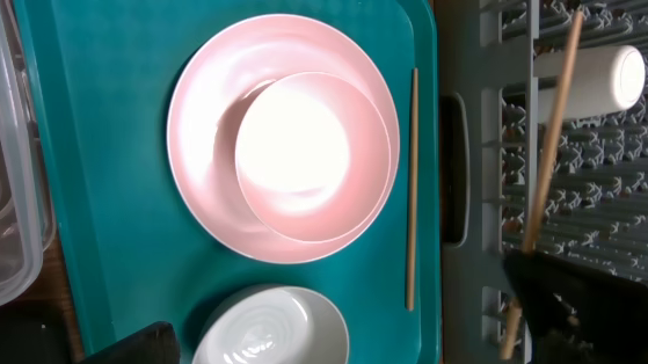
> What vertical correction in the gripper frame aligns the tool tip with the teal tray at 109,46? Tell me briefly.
It's 6.1 centimetres up.
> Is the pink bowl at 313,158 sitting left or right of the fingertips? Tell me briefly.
Left, judging by the image.
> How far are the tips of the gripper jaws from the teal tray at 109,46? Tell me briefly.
That's about 25.3 centimetres.
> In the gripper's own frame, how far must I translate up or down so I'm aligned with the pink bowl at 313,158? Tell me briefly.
It's 2.7 centimetres down in the gripper's frame.
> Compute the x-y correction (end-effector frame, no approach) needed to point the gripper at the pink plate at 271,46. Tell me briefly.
Jog 6.5 centimetres left and 5.8 centimetres up.
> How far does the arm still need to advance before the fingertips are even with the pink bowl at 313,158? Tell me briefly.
22.7 centimetres.
